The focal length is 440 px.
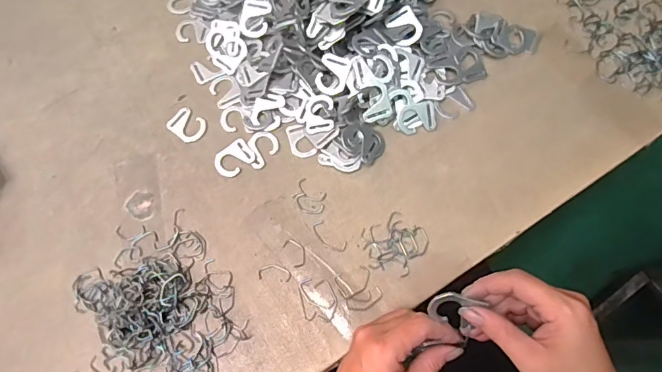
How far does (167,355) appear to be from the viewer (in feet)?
1.436

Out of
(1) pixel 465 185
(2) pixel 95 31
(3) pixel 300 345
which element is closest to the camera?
(3) pixel 300 345

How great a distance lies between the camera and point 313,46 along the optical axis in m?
0.519

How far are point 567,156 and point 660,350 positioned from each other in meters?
0.977

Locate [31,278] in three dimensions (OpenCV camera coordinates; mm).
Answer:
(-319, 99, 472)

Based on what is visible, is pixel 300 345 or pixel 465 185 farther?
pixel 465 185

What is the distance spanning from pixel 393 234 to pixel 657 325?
1061 millimetres

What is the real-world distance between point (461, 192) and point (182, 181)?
315 mm

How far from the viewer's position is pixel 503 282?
316 mm

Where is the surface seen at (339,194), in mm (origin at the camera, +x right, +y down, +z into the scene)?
(9, 10, 493)

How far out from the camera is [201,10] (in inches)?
23.04

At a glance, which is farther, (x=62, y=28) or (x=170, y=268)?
(x=62, y=28)

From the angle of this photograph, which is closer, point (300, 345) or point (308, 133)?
point (300, 345)

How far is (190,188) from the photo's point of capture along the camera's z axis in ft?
1.649

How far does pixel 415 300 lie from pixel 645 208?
112.8cm

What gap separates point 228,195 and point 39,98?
0.281 meters

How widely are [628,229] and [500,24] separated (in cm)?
101.6

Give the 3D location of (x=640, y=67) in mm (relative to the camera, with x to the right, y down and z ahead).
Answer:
(372, -142, 532)

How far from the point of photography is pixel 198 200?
49.7cm

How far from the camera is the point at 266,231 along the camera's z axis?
48.0cm

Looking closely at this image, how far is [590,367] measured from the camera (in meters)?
0.290

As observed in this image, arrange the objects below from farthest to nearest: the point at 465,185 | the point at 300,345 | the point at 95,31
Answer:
the point at 95,31 → the point at 465,185 → the point at 300,345

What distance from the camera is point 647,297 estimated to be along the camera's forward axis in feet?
3.694
